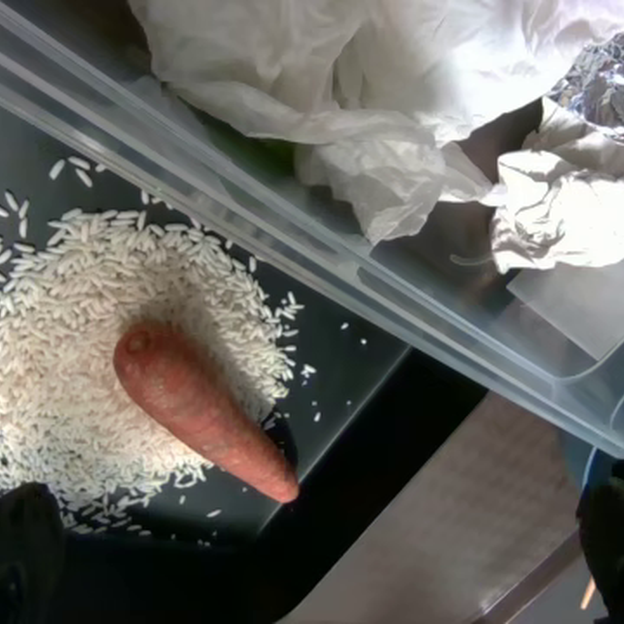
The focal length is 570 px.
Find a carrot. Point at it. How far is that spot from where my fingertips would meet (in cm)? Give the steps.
Where the fingertips would meet: pixel (310, 512), depth: about 9.5 cm
Carrot: pixel (167, 373), depth: about 18.0 cm
Forward = object depth - fingertip depth = 18.0 - 9.5 = 8.5 cm
Right of the fingertips: about -4.7 cm
Down from the fingertips: about -1.4 cm
Straight-line distance = sqrt(forward^2 + right^2 + down^2) = sqrt(8.5^2 + (-4.7)^2 + (-1.4)^2) = 9.8 cm
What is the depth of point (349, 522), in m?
0.263
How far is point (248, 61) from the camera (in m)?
0.147
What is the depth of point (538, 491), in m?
0.396
